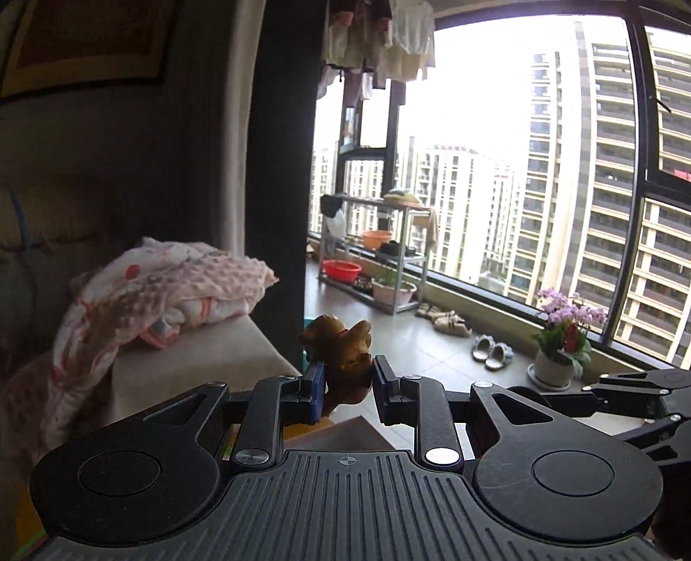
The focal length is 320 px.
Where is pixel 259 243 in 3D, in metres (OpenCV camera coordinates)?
(-0.257, -0.122, 0.939)

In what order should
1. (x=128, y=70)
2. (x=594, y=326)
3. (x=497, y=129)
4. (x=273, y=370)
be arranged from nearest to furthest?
(x=273, y=370)
(x=128, y=70)
(x=594, y=326)
(x=497, y=129)

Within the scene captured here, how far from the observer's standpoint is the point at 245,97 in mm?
625

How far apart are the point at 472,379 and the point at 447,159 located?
63.68 inches

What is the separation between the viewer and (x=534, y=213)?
181.6 centimetres

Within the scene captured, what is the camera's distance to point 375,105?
2493 mm

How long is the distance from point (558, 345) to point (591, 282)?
55.9 cm

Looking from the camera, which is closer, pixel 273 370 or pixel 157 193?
pixel 273 370

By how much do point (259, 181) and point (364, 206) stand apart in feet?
6.069

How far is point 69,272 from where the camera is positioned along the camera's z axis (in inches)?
25.97

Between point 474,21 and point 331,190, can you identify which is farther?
point 331,190

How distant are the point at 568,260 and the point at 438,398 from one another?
6.896 ft

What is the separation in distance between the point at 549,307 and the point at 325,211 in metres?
1.890

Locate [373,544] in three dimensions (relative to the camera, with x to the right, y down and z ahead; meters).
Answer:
(0.004, 0.041, 0.039)

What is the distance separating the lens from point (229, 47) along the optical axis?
533mm

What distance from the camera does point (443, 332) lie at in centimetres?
202.1

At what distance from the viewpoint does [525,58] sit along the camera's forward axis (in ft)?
5.010

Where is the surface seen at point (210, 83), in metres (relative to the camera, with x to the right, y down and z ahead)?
(-0.317, -0.473, 0.604)

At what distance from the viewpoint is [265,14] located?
0.696 m

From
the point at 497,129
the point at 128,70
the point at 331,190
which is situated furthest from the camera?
the point at 331,190

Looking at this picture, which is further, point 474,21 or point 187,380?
point 474,21

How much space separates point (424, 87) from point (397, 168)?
0.735 meters

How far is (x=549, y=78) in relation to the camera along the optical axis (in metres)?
1.460
